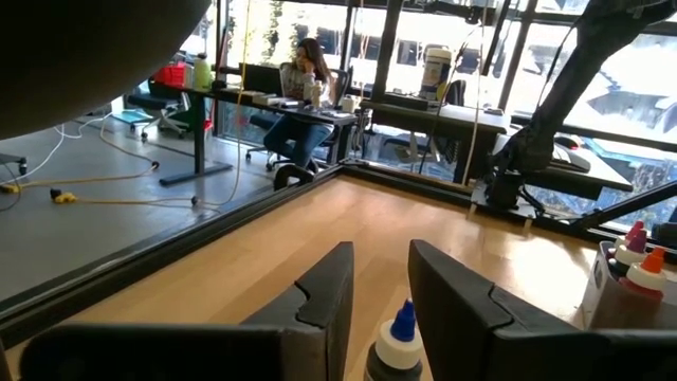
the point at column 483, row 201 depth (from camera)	0.70 m
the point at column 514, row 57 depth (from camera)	2.01 m
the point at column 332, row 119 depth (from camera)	1.91 m
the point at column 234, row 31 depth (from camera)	3.18 m
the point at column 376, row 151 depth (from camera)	2.96 m
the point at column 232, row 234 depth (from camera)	0.47 m
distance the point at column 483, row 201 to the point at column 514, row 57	1.71 m
